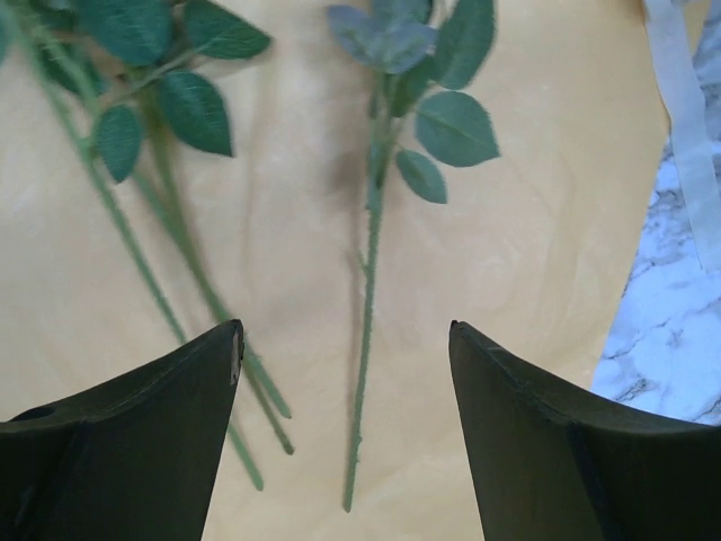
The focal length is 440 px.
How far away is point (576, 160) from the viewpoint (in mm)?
269

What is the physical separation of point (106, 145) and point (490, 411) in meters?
0.180

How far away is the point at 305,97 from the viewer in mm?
231

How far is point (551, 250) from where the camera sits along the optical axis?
0.283 m

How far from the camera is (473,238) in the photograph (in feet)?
0.888

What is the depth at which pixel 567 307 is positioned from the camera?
0.973 ft

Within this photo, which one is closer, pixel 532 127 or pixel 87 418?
pixel 87 418

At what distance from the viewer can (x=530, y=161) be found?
26.4 centimetres

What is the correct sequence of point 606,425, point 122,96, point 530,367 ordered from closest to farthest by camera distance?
1. point 606,425
2. point 530,367
3. point 122,96

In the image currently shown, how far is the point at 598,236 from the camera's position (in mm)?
286

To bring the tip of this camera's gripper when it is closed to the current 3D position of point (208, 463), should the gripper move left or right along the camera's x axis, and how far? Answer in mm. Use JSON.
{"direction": "left", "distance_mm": 35}

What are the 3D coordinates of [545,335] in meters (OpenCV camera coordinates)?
(0.124, 0.040, 0.300)

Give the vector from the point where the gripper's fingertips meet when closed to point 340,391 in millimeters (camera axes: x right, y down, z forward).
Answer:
(-8, 55, 134)

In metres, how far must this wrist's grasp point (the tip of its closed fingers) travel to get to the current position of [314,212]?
0.115

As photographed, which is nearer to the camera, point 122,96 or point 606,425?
point 606,425

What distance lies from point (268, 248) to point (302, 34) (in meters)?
0.113

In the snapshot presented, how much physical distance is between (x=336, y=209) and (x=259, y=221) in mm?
43

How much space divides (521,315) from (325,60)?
7.72 inches

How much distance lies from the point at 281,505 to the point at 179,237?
192 millimetres

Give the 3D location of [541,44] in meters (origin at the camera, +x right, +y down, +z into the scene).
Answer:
(0.100, -0.130, 0.246)

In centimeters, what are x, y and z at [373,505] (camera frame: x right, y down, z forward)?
(0.7, 16.4, 31.3)

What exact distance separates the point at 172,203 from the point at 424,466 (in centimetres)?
23.9

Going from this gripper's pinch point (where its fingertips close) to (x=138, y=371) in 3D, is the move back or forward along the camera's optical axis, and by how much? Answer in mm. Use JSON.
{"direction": "back", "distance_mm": 50}

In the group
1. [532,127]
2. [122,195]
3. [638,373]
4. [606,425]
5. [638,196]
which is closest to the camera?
[606,425]

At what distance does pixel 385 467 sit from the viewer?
12.04 inches

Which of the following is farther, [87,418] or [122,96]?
[122,96]

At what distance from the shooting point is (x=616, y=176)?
27.7 centimetres
